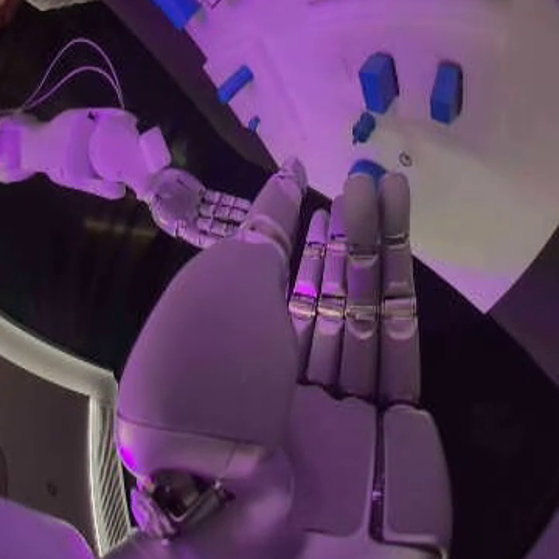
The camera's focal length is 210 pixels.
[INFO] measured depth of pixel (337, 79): 11.5 centimetres
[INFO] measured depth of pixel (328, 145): 19.7 centimetres
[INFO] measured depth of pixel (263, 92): 19.6 centimetres
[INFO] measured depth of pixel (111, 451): 106.3 centimetres
